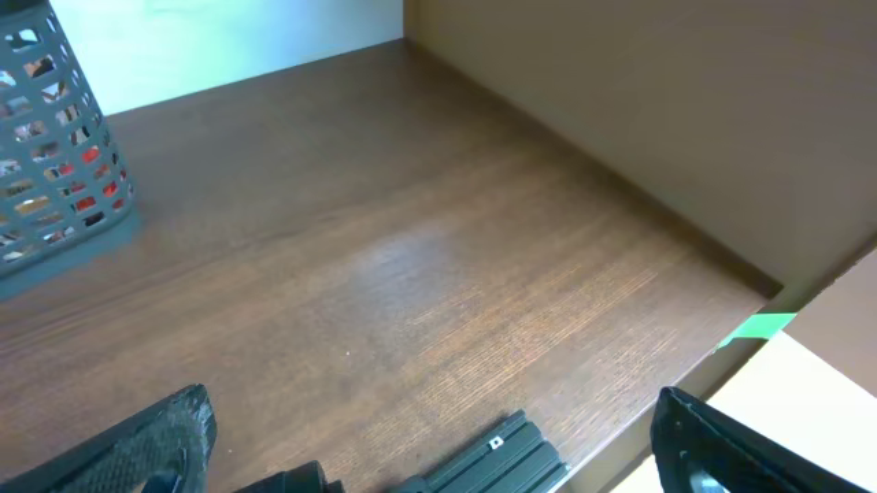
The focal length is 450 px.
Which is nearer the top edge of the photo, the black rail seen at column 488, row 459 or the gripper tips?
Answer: The gripper tips.
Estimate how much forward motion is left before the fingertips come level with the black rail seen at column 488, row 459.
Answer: 17.9 cm.
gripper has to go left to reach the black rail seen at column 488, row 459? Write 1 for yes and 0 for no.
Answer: 0
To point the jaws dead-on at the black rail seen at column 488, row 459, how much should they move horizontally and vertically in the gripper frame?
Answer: 4.2 cm right, 23.1 cm down.
